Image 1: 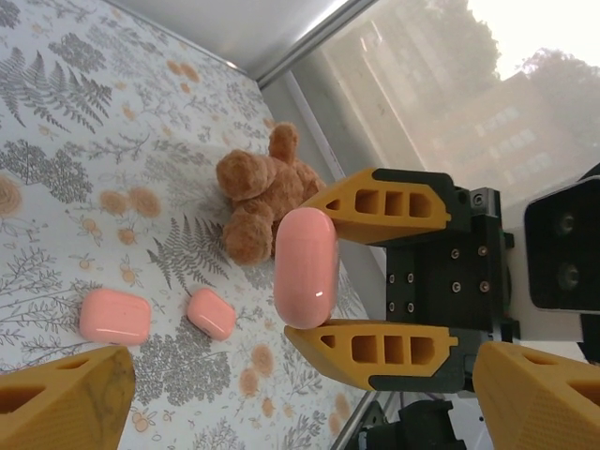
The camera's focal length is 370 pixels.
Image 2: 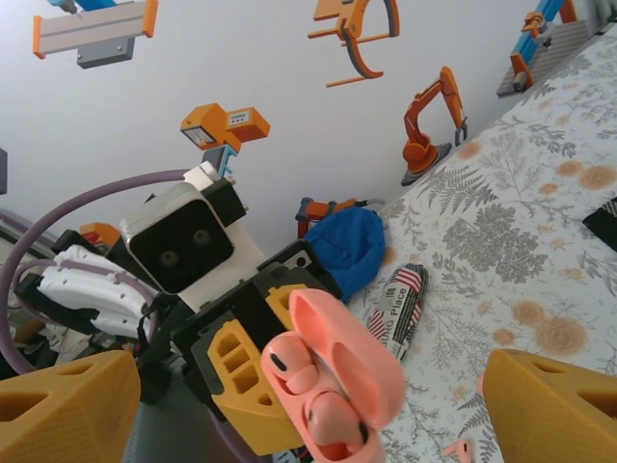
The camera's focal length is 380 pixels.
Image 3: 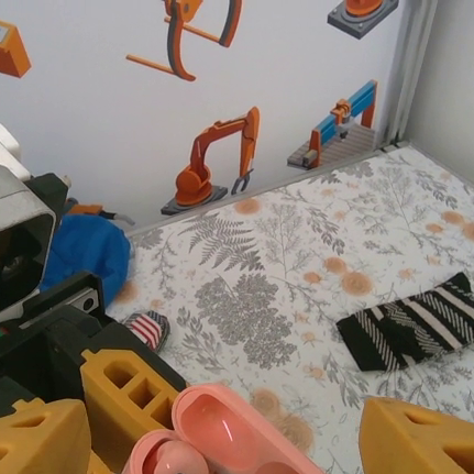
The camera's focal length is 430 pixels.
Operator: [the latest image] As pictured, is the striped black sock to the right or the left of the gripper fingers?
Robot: Right
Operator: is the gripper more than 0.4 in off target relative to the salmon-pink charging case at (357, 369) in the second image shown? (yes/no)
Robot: Yes
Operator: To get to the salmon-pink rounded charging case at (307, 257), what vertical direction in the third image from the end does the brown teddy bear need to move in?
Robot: Down
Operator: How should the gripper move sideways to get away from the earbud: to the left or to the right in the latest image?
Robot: Right
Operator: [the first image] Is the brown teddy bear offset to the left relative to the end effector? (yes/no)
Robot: Yes
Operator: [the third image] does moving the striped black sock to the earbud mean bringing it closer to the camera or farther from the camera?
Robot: Closer
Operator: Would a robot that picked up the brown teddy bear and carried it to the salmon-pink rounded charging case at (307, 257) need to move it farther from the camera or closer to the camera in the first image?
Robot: Closer
